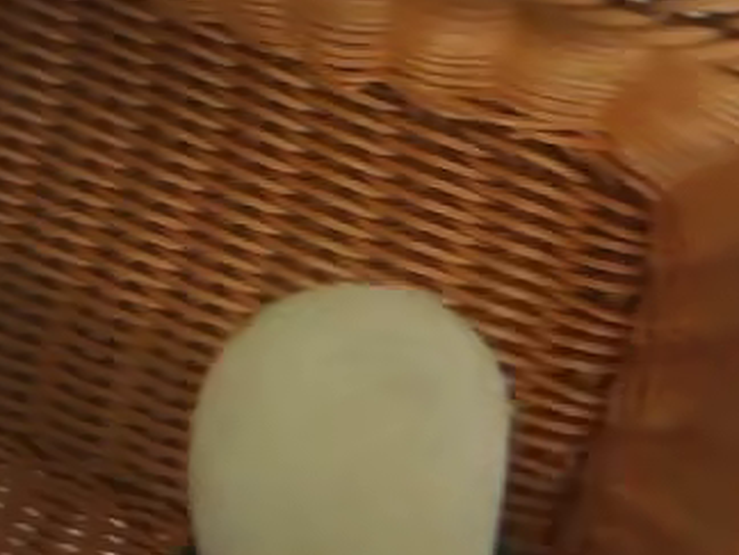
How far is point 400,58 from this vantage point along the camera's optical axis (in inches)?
10.24

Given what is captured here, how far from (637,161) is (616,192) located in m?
0.015

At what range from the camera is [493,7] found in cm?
21.5

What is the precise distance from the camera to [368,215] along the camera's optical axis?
28.2cm

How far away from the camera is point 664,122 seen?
239 millimetres

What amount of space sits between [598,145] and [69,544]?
0.157m

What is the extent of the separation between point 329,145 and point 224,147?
0.085ft

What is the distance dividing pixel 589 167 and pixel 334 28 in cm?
6.9

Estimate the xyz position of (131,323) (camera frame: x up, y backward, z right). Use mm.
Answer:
(-11, -292, -60)

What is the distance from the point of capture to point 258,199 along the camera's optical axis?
28.5 cm

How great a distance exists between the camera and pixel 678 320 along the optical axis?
0.261m

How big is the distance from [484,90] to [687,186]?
0.049m

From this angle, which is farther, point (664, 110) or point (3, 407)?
point (3, 407)

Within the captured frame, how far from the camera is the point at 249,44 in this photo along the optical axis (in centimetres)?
28.1

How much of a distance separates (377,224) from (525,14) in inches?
3.26

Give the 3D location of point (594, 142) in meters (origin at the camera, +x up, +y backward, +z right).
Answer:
(0.031, -0.270, 0.051)

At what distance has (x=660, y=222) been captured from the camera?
0.272m

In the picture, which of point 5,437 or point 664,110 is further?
point 5,437

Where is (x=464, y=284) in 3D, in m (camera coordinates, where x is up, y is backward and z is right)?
(-0.002, -0.282, 0.023)

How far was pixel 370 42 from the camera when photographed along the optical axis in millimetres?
257
